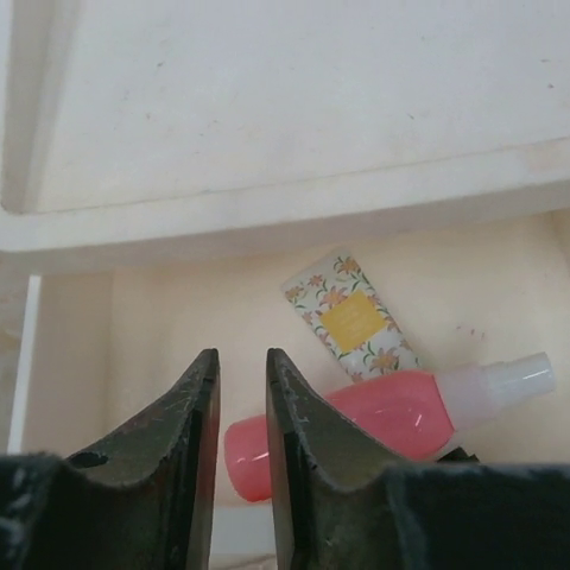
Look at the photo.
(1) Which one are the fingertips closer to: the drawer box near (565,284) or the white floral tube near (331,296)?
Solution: white floral tube
